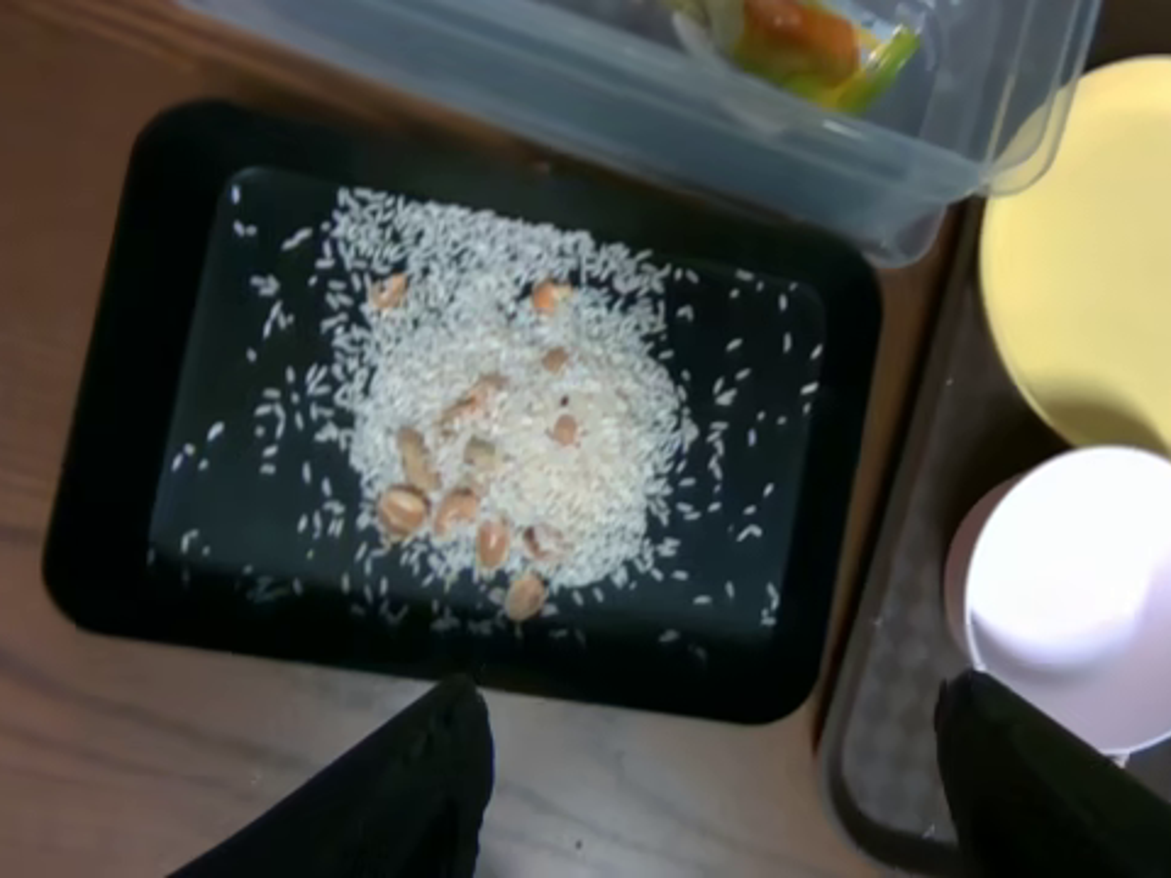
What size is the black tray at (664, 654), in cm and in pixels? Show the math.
True span ~ 27.3 cm
Edge pixels: (89, 355), (850, 489)
Span in pixels = sqrt((850 - 89)**2 + (489 - 355)**2) = 773 px
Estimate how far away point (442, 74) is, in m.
0.30
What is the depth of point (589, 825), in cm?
32.5
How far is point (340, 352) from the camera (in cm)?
31.0
